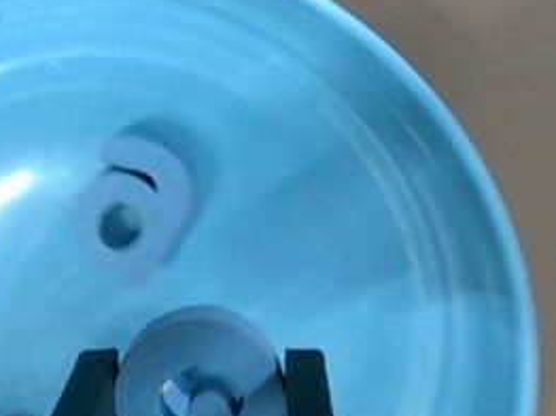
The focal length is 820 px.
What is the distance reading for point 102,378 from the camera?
5.95 inches

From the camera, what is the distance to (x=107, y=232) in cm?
19.4

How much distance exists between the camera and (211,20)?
0.586ft

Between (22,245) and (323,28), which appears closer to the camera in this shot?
(323,28)

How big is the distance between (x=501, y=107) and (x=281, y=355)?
80 millimetres

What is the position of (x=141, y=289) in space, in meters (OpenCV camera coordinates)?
(-0.034, 0.020, 0.205)

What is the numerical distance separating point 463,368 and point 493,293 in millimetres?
24

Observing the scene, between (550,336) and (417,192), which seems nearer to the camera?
(417,192)

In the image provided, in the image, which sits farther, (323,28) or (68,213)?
(68,213)

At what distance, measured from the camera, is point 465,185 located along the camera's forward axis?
0.174 m

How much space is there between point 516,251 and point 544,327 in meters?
0.043

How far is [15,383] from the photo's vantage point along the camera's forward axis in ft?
0.704

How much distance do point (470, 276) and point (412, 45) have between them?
5.4cm

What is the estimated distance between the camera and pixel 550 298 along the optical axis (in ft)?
0.677

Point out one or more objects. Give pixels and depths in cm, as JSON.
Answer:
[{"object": "round blue letter", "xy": [194, 397], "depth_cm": 14.7}]

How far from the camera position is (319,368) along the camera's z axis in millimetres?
152

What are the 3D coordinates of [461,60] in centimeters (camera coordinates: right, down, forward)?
(4.3, -3.4, 18.9)

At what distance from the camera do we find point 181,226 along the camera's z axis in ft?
0.632
